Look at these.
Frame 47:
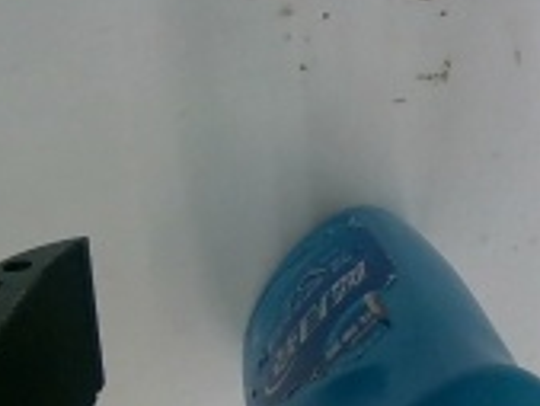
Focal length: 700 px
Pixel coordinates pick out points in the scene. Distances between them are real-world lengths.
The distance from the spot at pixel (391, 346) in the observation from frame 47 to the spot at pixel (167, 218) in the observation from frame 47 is 5.7 inches.
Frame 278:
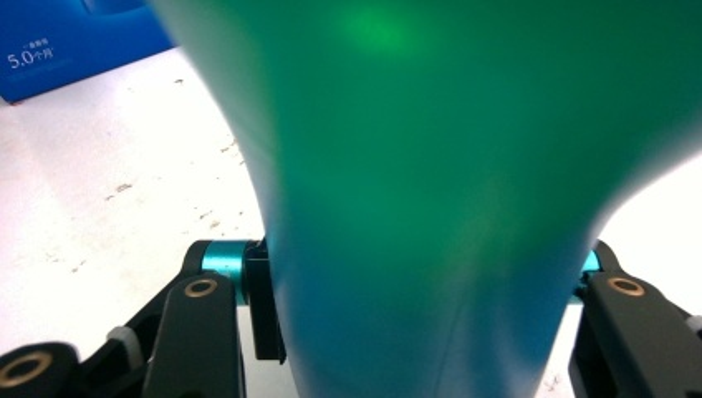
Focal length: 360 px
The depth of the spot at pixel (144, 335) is 2.8 inches.
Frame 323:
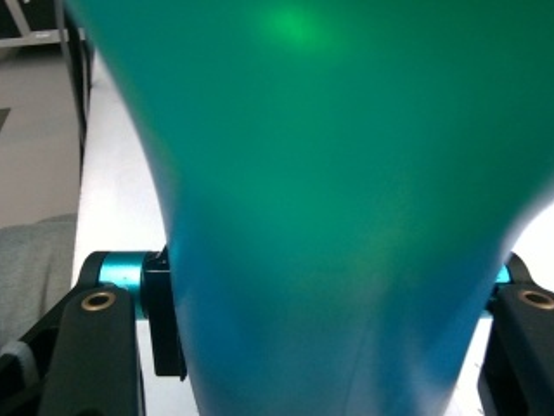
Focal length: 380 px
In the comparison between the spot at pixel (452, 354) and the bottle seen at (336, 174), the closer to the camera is the bottle seen at (336, 174).
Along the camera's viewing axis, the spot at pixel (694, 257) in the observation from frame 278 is 6.8 inches out.
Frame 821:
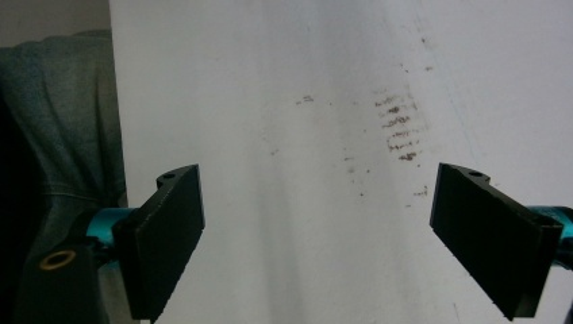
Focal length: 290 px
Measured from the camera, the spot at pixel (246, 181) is 9.7 inches away.
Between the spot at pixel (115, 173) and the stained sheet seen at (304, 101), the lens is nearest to the stained sheet seen at (304, 101).
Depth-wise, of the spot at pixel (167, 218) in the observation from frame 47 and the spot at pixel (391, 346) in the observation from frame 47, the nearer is the spot at pixel (391, 346) in the observation from frame 47.
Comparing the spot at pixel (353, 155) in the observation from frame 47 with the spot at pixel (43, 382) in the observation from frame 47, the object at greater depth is the spot at pixel (353, 155) in the observation from frame 47.
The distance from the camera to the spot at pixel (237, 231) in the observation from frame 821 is 9.3 inches.
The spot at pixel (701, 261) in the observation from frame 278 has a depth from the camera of 6.8 inches.
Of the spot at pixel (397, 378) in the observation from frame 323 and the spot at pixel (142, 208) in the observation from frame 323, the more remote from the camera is the spot at pixel (142, 208) in the observation from frame 323.
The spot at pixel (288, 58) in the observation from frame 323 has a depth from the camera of 1.7 inches.
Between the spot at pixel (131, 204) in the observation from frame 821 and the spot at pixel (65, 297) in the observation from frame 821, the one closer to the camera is the spot at pixel (65, 297) in the observation from frame 821.
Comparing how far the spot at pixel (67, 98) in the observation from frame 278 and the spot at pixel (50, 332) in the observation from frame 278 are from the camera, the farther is the spot at pixel (67, 98) in the observation from frame 278.
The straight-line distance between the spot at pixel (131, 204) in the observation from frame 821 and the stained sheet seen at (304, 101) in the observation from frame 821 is 6.7 inches.
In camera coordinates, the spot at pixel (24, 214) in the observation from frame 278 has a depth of 8.3 inches.
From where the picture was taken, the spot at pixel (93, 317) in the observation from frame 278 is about 6.3 inches away.
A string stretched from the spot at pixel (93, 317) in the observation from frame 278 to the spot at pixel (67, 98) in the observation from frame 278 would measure 9.6 inches.
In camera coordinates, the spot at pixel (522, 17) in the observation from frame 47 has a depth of 11.1 inches.
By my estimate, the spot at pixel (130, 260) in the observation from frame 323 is 3.4 inches from the camera.
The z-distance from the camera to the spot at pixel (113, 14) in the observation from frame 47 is 10.7 inches.
